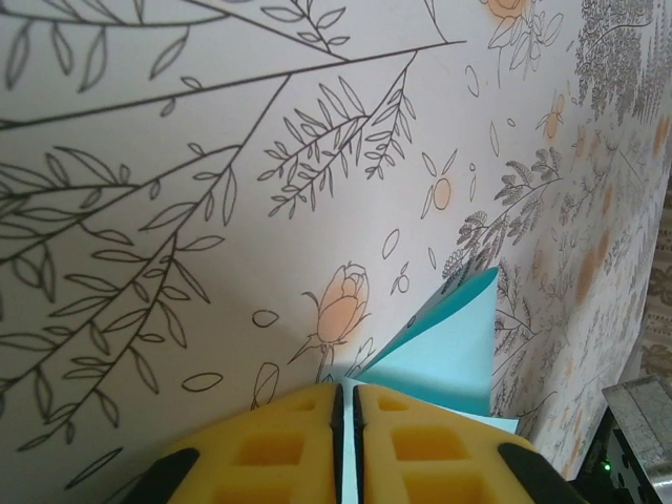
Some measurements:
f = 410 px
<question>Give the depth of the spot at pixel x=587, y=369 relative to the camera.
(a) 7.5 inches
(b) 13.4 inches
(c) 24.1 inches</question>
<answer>b</answer>
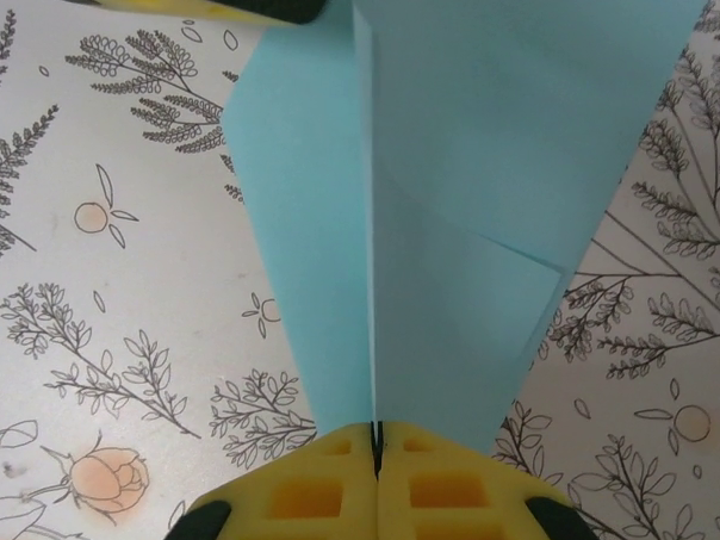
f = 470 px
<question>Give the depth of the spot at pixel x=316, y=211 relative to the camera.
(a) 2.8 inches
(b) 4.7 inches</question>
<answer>b</answer>
